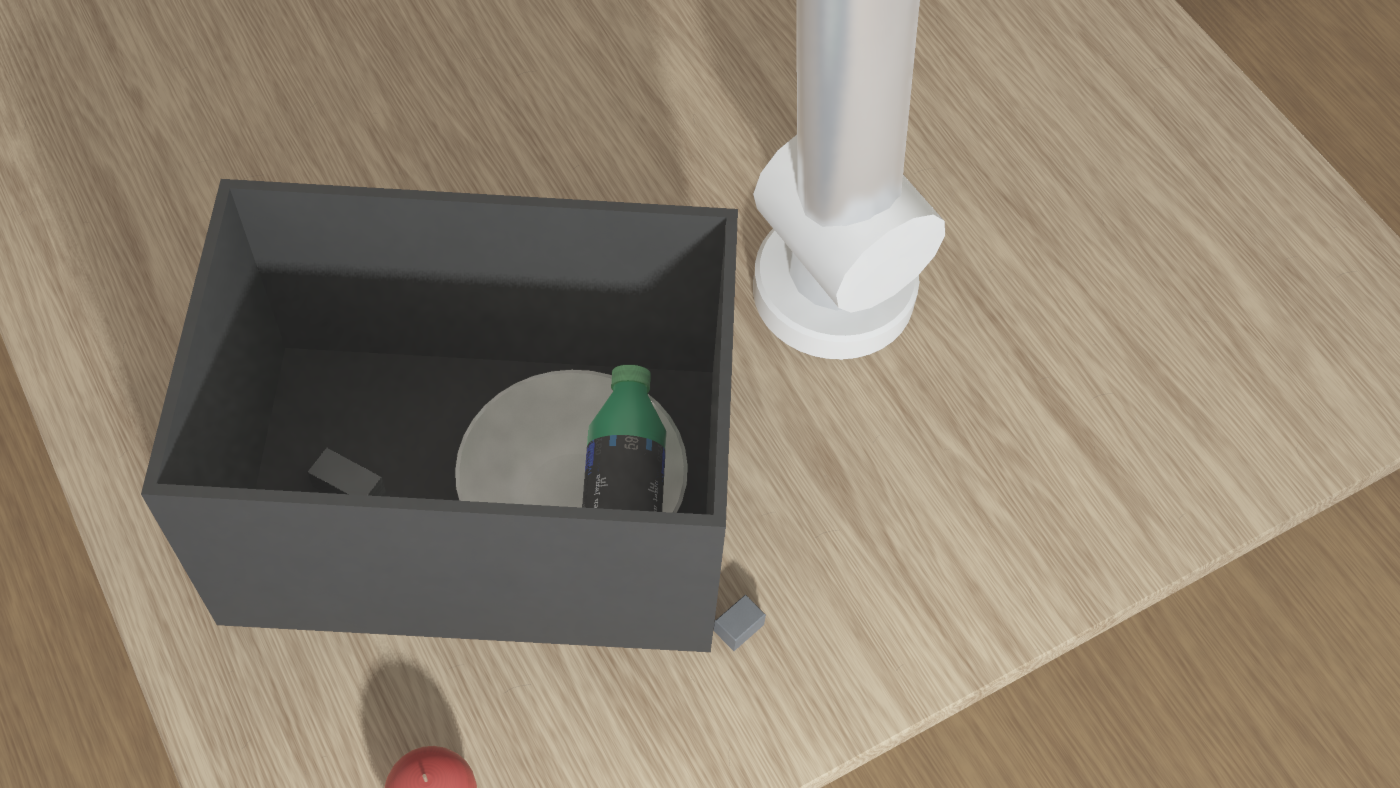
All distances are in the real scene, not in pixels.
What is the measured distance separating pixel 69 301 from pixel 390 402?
30.0 centimetres

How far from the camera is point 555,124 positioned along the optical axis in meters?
1.48

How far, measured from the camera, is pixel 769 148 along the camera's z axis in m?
1.47

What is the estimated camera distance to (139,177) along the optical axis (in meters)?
1.43

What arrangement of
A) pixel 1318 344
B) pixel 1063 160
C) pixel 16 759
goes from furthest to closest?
pixel 16 759 > pixel 1063 160 > pixel 1318 344

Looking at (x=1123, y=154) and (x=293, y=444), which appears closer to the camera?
(x=293, y=444)

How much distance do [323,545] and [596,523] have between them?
0.645 ft

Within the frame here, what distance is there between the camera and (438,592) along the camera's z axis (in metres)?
1.14

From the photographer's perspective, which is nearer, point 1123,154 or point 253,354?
point 253,354

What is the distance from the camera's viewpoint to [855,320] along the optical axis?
1.33 m

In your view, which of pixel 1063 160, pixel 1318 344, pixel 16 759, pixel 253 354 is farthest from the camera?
pixel 16 759

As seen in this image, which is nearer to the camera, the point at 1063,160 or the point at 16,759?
the point at 1063,160

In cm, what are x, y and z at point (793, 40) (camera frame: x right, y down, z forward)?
(9.2, -34.7, 154.3)

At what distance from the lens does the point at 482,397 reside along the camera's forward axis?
51.90 inches

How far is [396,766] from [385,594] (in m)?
0.12

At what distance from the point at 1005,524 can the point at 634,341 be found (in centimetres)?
33.8

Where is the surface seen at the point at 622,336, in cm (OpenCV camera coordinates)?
(-6.4, -4.7, 129.8)

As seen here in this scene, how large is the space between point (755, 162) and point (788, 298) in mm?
181

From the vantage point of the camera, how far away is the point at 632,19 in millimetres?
1549

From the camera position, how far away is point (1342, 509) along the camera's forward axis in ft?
6.62

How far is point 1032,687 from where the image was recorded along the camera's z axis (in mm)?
1879

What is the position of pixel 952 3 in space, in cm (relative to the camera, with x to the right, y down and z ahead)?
(25.3, -39.1, 157.7)

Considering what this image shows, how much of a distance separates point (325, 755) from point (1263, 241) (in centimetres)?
93.2
